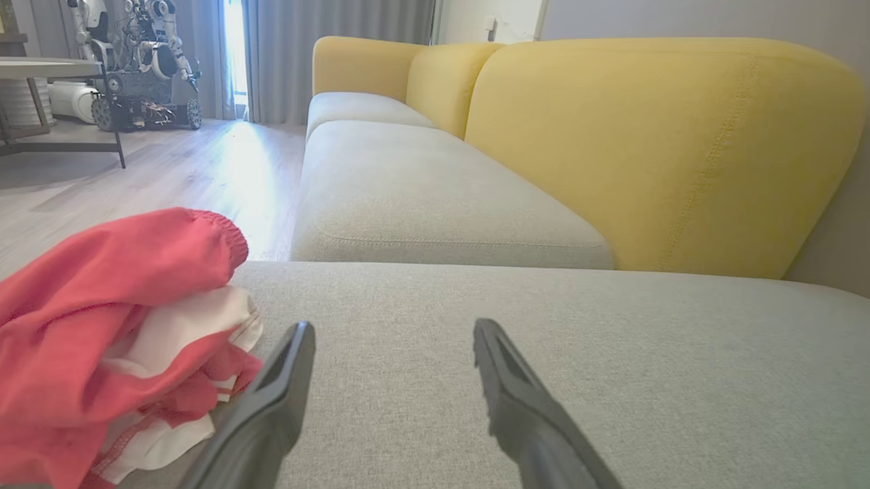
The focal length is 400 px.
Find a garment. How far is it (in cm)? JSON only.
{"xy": [81, 368], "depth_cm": 15.1}
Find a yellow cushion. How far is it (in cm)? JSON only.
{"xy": [685, 135], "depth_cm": 62.8}
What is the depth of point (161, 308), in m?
0.196
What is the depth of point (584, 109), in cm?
87.6
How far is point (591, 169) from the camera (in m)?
0.840
